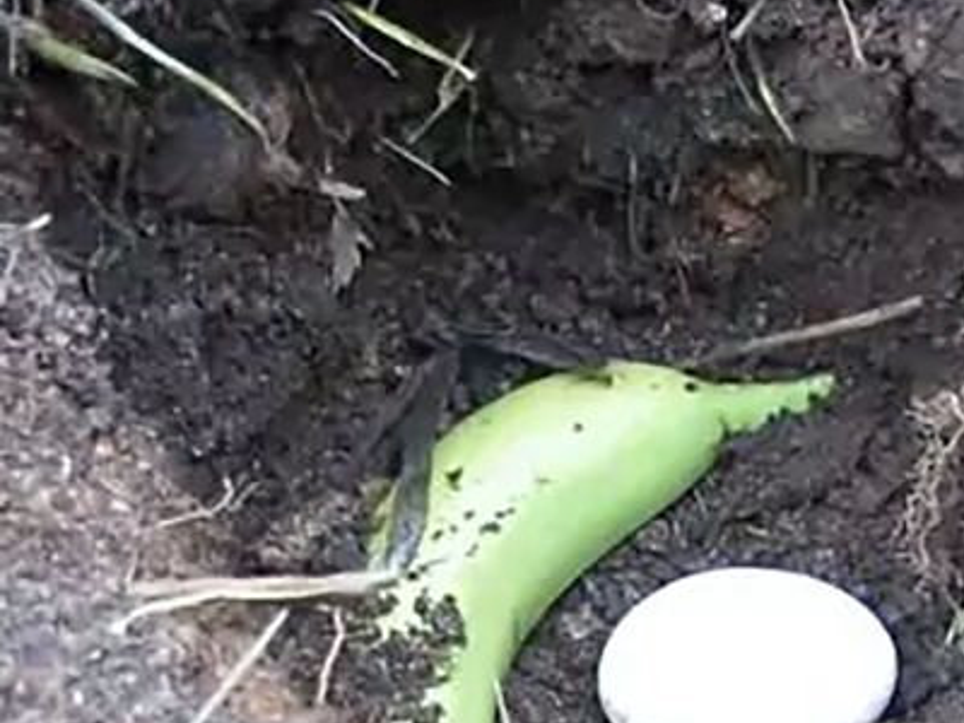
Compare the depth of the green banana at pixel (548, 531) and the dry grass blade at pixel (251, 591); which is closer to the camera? That's the dry grass blade.
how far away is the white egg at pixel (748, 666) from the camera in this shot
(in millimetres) Roughly 838 millimetres from the viewpoint.
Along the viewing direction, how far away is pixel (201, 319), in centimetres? I'd say 89.3 centimetres.
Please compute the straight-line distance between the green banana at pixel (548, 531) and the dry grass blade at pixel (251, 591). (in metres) 0.132 metres or so.
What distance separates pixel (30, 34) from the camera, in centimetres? It's roughly 85.5 centimetres from the lens.
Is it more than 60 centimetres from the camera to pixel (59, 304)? yes
